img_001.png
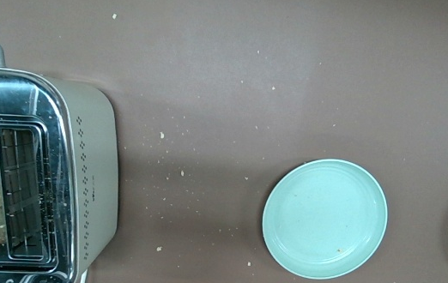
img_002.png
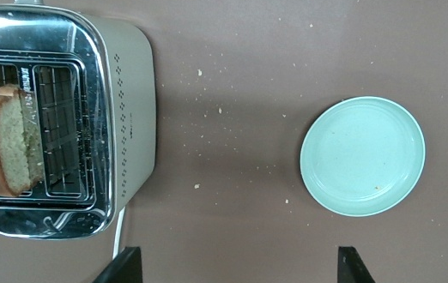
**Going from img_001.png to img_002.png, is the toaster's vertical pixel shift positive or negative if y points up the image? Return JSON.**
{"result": "positive"}

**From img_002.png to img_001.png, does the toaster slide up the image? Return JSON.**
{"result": "no"}

